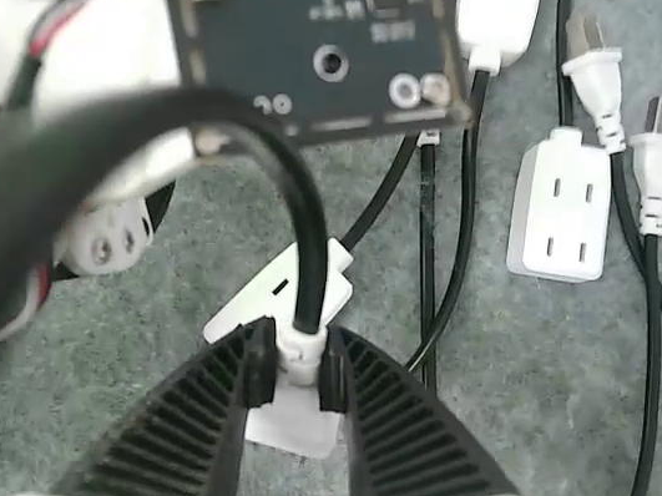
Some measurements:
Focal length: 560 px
1. Which is nearer to us in this shot, the white plug at [299, 348] or the white block at [276, 299]? Use a full sentence.
Between the white block at [276, 299] and the white plug at [299, 348], the nearer to the camera turns out to be the white plug.
2. What's the range from the camera to the spot at [648, 278]? Use a full sentence.
The camera sees the spot at [648, 278] at a depth of 22.7 cm.
3. Give me the depth of the spot at [70, 283]. Use a full sentence.
From where the picture was taken, the spot at [70, 283] is about 21.6 cm away.
4. What's the as-the-crow-flies distance from the white plug at [299, 348] to the white block at [276, 299]? Use a full sentence.
The distance from the white plug at [299, 348] to the white block at [276, 299] is 9.1 cm.
5. How far is the spot at [231, 303] from me, looking through this camera? Use a full sentence.
The spot at [231, 303] appears at a camera distance of 21.4 cm.
6. Can you tell how far the spot at [571, 319] is from the camera? Use a full sentence.
The camera depth at the spot at [571, 319] is 22.8 cm.
7. The spot at [569, 79] is how far from the camera? Use a full sentence.
The spot at [569, 79] lies at roughly 24.0 cm from the camera.
